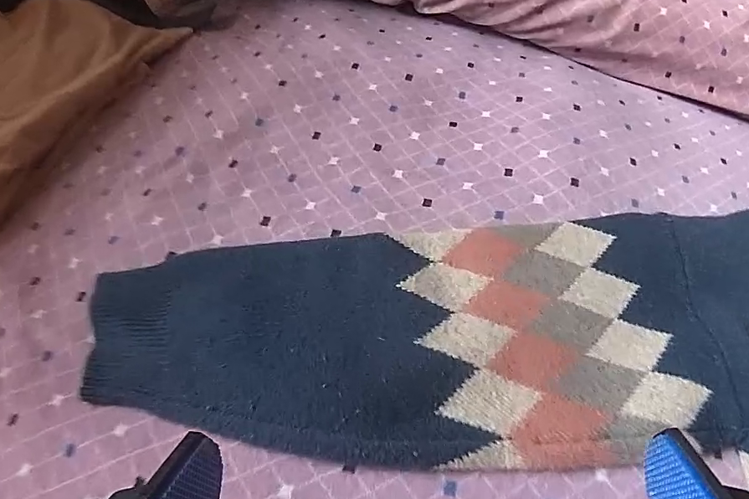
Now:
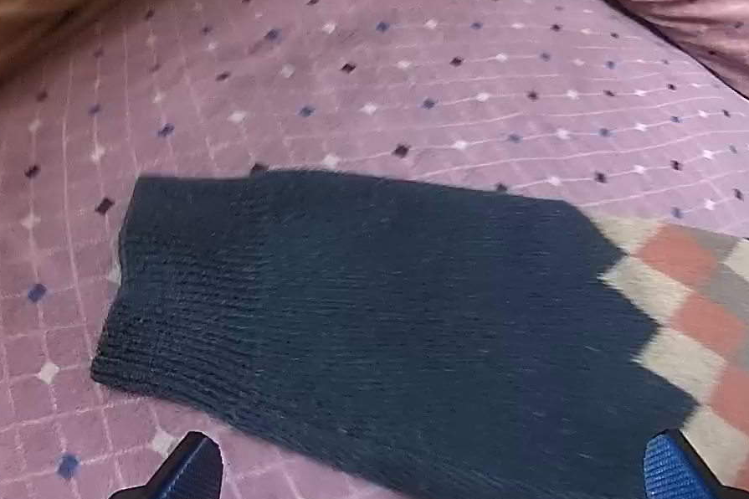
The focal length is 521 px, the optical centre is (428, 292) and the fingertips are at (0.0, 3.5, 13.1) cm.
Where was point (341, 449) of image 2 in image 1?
[207, 418]
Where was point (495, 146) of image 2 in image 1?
[337, 200]
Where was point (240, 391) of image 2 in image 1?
[157, 393]
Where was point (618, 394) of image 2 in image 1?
[392, 368]
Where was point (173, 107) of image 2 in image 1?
[117, 221]
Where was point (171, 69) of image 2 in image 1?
[115, 192]
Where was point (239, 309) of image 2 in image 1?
[156, 345]
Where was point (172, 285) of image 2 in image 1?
[121, 338]
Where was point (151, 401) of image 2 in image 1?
[115, 407]
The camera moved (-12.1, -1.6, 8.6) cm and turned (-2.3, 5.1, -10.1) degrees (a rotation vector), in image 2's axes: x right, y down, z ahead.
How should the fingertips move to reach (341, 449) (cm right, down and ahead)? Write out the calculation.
Match in image 1: (207, 418)
Lens distortion: too large to triangulate
Depth by eye ≈ 16.1 cm
Right of the camera ≈ -2.8 cm
Down from the camera ≈ 5.1 cm
From the fingertips = (right, down, depth) - fingertips = (-2.8, 5.1, 16.1) - (0.0, 3.5, 13.1) = (-2.8, 1.6, 3.0) cm
If I closed now, would that point be between the fingertips? no
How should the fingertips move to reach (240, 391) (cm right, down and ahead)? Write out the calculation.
Match in image 1: (157, 393)
Lens distortion: too large to triangulate
Depth by eye ≈ 16.2 cm
Right of the camera ≈ -6.2 cm
Down from the camera ≈ 3.3 cm
From the fingertips = (right, down, depth) - fingertips = (-6.2, 3.3, 16.2) - (0.0, 3.5, 13.1) = (-6.2, -0.2, 3.1) cm
If I closed now, would that point be between the fingertips? no
